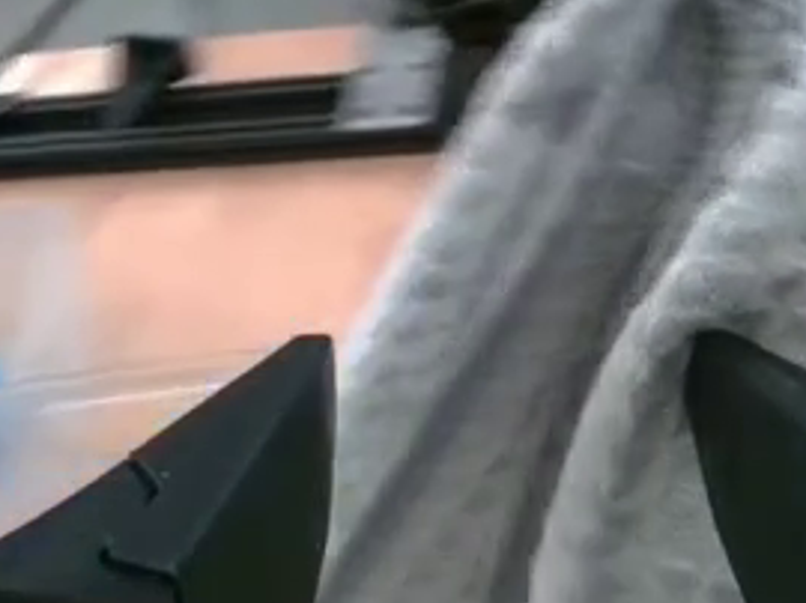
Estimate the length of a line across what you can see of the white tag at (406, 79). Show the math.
Actual span ≈ 6.2 cm
Endpoints: (347, 79), (440, 79)
Span in the image = 440 - 347 = 93 px
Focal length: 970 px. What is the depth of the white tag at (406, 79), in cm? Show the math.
Distance = focal length · actual span / span in the image = 970 · 6.2 / 93 = 64.7 cm
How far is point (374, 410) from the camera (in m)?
0.121
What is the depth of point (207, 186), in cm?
58.4
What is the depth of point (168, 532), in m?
0.063
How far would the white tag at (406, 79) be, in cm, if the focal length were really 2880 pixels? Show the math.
Distance = focal length · actual span / span in the image = 2880 · 6.2 / 93 = 192.0 cm
